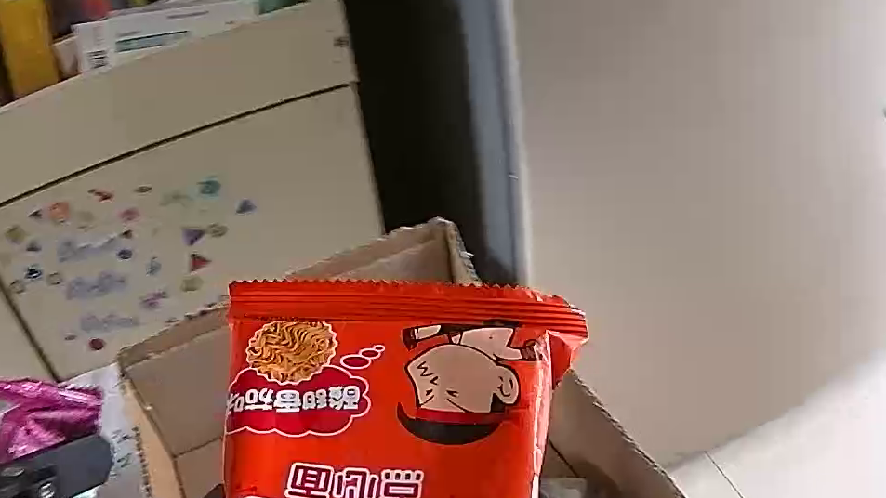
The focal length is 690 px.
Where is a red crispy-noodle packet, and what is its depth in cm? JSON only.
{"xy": [391, 479], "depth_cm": 12.4}
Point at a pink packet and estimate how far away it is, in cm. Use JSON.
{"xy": [38, 424], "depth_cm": 20.1}
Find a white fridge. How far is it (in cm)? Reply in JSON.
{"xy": [726, 80], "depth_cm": 36.8}
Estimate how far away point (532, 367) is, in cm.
13.2
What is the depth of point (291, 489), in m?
0.13
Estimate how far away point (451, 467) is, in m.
0.12
